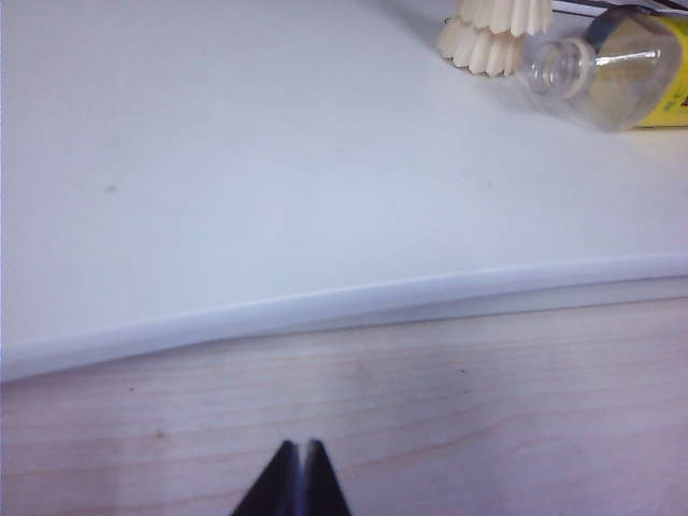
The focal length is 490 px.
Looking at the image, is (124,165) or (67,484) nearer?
(67,484)

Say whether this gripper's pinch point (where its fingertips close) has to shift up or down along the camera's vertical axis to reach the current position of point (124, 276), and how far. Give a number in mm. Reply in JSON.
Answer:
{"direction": "up", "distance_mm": 32}

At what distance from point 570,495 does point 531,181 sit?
14.6 cm

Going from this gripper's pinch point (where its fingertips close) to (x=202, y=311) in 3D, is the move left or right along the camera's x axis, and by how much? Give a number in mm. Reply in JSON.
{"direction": "left", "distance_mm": 39}

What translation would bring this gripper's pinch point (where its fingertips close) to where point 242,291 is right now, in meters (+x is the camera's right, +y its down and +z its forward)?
(-0.028, -0.027, 0.071)

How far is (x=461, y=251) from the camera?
204 mm

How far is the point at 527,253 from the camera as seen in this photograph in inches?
8.33

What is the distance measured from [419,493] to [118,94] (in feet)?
0.711

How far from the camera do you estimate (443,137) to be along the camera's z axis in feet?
0.859

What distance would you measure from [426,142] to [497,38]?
10.6cm

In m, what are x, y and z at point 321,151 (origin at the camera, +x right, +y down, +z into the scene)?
(-0.015, -0.051, 0.231)

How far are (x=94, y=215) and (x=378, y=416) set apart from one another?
5.33 inches

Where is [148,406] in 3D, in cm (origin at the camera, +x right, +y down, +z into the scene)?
(-7.8, 5.7, 18.8)

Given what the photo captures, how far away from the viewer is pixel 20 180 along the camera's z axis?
0.178m

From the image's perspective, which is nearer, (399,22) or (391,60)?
(391,60)

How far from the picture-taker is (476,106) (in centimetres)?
29.3

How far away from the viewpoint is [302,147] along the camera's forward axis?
0.750 feet

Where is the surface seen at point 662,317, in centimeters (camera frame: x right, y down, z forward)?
(18.0, 3.4, 28.5)

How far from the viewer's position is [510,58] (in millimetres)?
314

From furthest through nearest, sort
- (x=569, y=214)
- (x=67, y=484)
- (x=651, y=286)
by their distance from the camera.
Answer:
(x=651, y=286), (x=569, y=214), (x=67, y=484)

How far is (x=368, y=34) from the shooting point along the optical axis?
1.081 ft

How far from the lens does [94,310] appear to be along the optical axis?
0.489 ft

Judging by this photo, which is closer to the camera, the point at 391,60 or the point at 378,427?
the point at 378,427

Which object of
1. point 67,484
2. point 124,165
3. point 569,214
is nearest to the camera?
point 67,484

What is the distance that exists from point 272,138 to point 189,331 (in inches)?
4.26

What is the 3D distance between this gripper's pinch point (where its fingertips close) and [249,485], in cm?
9.8

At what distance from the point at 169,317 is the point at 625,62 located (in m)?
0.276
